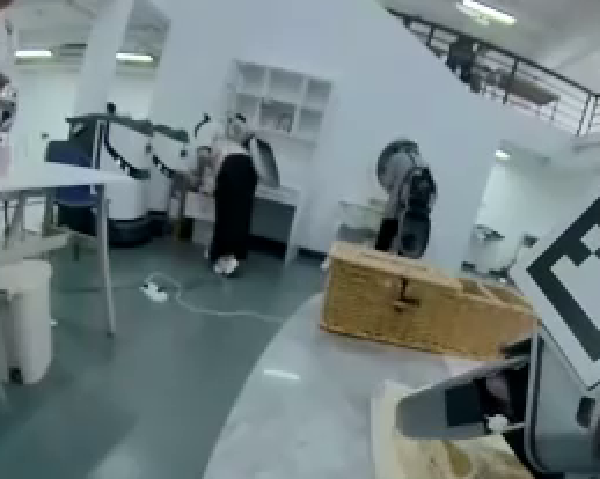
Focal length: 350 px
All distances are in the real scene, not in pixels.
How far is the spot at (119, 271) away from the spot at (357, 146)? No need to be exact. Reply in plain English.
The spot at (119, 271) and the spot at (357, 146) sit about 8 feet from each other.

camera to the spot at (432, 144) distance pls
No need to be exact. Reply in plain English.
The picture puts the spot at (432, 144) at a depth of 12 feet.

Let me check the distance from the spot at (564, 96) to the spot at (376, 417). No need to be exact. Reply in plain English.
A straight line from the spot at (564, 96) to the spot at (376, 417) would be 22 feet long.

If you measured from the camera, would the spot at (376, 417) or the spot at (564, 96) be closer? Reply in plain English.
Of the spot at (376, 417) and the spot at (564, 96), the one in front from the camera's view is the spot at (376, 417).

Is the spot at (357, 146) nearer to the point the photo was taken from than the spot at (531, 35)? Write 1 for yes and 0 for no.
1

